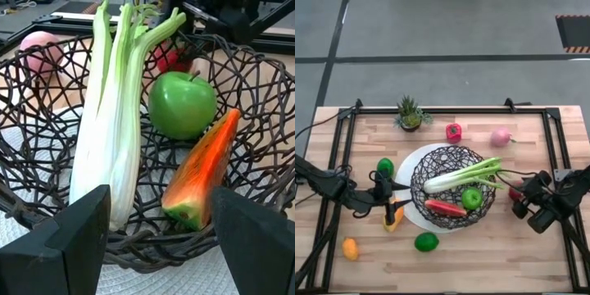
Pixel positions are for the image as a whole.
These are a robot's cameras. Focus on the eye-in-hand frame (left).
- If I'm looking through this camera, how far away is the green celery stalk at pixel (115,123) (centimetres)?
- 22.5 cm
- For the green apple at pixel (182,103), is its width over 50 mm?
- yep
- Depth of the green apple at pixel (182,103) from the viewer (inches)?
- 11.4 in
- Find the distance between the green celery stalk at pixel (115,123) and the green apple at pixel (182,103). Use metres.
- 0.098 m
